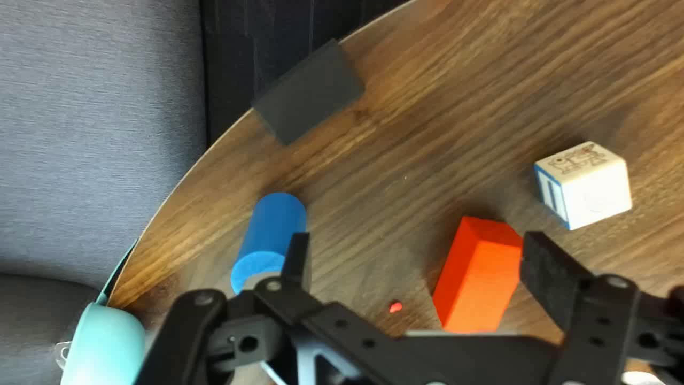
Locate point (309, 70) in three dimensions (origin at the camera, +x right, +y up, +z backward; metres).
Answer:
(-0.016, 0.057, -0.177)

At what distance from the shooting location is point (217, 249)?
22.6 cm

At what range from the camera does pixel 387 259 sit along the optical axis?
0.23 metres

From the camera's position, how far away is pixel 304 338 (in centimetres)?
9.5

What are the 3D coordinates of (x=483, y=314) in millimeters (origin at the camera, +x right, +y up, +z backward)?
(76, -65, -214)

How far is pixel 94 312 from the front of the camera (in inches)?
9.34

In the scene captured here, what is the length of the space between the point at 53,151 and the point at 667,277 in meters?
0.69

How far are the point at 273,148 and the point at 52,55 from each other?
0.48 m

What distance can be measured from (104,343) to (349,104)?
196 millimetres

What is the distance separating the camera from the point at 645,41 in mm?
187

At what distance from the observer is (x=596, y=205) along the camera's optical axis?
0.623ft

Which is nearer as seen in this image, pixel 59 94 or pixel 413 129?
pixel 413 129

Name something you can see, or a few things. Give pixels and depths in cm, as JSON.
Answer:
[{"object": "printed wooden cube", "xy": [585, 184], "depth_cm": 18.6}, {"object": "blue cylinder", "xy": [273, 230], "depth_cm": 18.1}, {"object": "red block", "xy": [479, 275], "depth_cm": 20.4}]

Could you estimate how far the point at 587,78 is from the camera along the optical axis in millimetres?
193

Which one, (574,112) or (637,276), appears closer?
(574,112)

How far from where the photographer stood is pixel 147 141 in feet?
1.82

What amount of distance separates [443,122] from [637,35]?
0.10 metres

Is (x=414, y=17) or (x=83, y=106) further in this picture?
(x=83, y=106)
